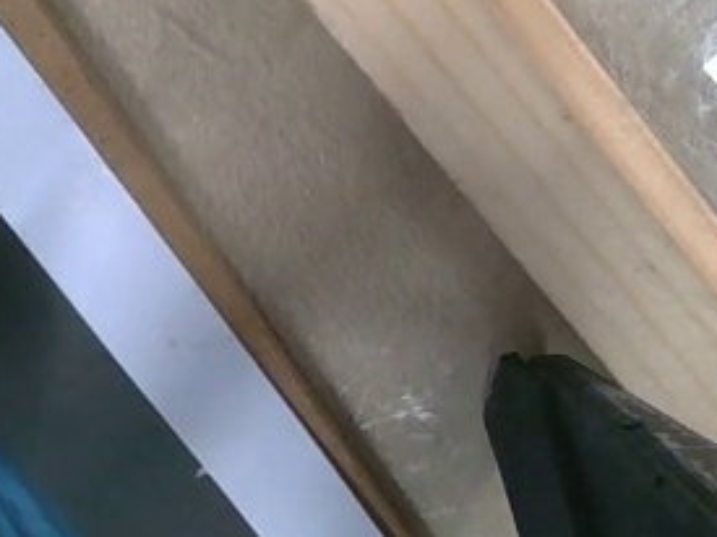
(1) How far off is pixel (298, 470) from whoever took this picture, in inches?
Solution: 6.1 in
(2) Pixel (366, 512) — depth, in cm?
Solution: 15.9 cm
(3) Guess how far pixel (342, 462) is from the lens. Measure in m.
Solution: 0.157 m
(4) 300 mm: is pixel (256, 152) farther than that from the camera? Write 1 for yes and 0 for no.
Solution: 0
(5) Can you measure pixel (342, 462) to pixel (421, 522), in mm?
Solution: 16 mm
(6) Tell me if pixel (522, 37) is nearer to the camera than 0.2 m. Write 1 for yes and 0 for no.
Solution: 1
